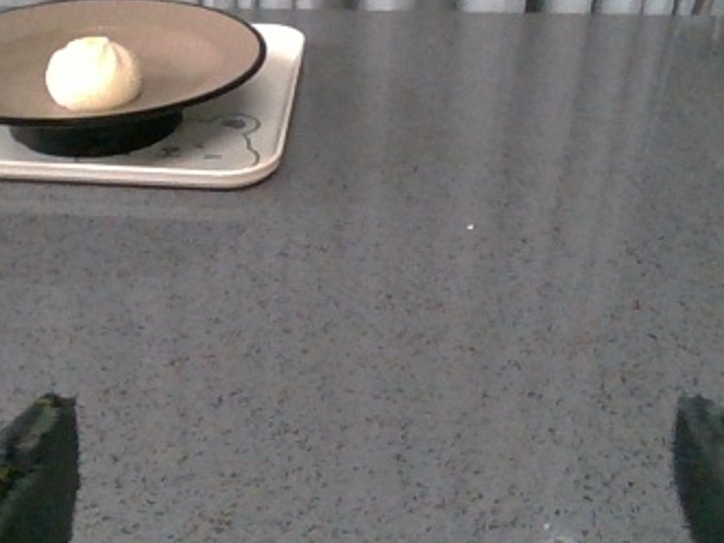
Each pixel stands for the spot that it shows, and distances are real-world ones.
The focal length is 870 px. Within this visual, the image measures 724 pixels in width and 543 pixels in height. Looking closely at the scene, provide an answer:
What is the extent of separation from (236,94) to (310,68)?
0.083 meters

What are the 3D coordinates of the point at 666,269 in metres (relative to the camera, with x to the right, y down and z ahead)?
(0.148, -0.002, 0.439)

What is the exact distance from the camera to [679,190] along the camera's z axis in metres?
0.513

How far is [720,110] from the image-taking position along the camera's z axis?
620mm

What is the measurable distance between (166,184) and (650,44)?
0.458 m

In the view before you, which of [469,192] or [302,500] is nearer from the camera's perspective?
[302,500]

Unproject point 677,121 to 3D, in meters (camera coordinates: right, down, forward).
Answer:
(0.212, -0.102, 0.601)

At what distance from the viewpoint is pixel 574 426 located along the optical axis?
34.2cm

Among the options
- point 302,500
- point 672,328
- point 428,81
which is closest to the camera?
point 302,500

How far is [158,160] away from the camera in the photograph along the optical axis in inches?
20.10

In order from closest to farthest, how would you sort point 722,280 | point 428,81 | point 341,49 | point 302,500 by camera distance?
point 302,500 < point 722,280 < point 428,81 < point 341,49

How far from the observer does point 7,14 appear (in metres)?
0.583

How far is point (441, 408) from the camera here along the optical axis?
0.345 metres

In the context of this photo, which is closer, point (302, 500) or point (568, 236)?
point (302, 500)

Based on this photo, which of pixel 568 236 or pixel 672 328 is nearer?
pixel 672 328

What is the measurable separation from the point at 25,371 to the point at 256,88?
317 millimetres

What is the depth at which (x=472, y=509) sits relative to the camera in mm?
304

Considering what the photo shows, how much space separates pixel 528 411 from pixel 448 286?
88 mm

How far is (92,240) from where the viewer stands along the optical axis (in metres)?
0.435

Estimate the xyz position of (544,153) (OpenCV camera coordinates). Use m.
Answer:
(0.112, -0.073, 0.544)

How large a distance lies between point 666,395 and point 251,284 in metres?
0.185

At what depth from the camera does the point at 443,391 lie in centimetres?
35.3

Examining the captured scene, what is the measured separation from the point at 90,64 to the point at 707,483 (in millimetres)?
467
